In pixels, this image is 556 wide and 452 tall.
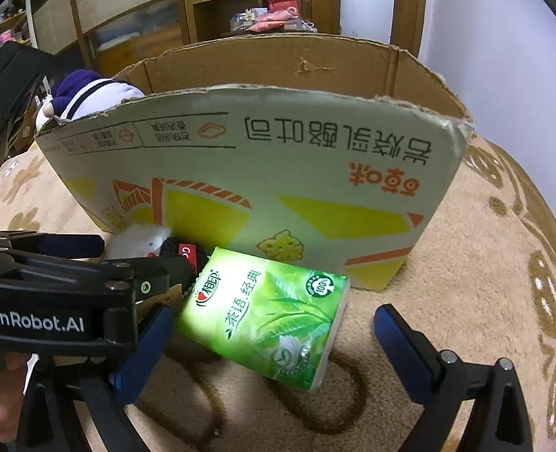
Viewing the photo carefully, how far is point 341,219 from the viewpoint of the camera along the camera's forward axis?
9.1cm

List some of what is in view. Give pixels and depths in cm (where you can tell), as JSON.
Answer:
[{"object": "box", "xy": [258, 165], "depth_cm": 8.0}, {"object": "green tissue pack", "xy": [267, 321], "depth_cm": 9.2}, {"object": "beige patterned carpet", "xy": [488, 290]}, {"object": "white plush", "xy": [138, 239], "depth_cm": 12.8}]

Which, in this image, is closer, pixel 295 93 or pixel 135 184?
pixel 295 93

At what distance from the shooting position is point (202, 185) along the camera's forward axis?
9.5 cm

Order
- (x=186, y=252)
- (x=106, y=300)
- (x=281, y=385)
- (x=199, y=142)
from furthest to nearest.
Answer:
(x=186, y=252)
(x=281, y=385)
(x=199, y=142)
(x=106, y=300)

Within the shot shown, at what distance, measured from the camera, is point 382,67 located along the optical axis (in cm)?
14.4

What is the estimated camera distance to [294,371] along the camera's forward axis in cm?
8.1

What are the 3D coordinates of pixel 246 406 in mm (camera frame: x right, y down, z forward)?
(-16, 91, 95)

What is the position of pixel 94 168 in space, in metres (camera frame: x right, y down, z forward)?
(-0.102, -0.034, 0.103)

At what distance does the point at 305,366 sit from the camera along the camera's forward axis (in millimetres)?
81

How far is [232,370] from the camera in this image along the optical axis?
0.108 meters

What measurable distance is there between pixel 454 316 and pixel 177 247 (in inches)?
6.92

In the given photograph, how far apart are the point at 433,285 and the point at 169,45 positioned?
147.4 cm

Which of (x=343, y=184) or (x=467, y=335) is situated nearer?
(x=343, y=184)

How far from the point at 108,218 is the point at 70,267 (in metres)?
0.118

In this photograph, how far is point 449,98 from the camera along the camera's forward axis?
0.065 meters

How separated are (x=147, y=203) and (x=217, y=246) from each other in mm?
48

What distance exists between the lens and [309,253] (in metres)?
0.115
